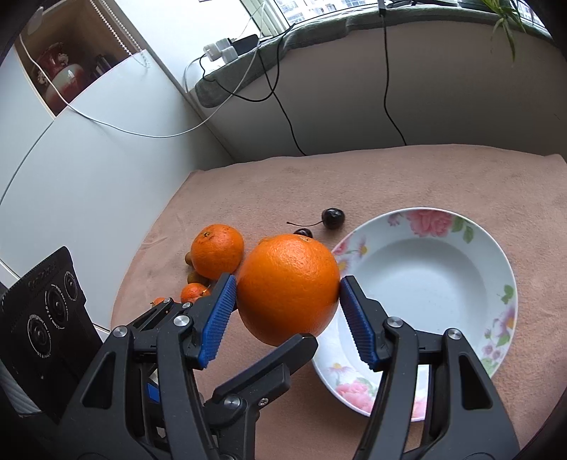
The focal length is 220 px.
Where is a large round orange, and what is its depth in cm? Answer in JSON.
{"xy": [288, 278], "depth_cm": 10.4}
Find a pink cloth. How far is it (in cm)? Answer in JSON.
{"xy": [465, 181], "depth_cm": 19.2}
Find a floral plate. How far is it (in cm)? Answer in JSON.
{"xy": [436, 270], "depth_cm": 16.0}
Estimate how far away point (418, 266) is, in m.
0.172
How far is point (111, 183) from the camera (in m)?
0.371
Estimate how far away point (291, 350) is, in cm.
8.4
